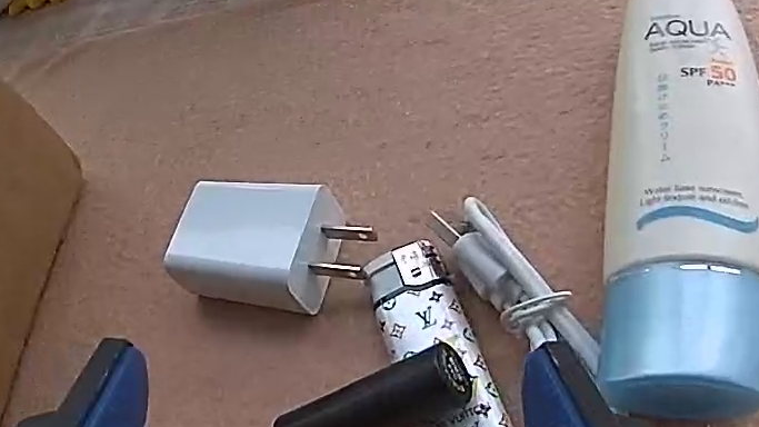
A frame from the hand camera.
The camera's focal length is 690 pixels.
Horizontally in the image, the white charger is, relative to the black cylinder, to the left.
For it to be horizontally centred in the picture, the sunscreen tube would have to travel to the left.
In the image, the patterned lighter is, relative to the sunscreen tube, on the left.
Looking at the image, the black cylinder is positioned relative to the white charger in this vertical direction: down.
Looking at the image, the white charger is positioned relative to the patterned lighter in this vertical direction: up.
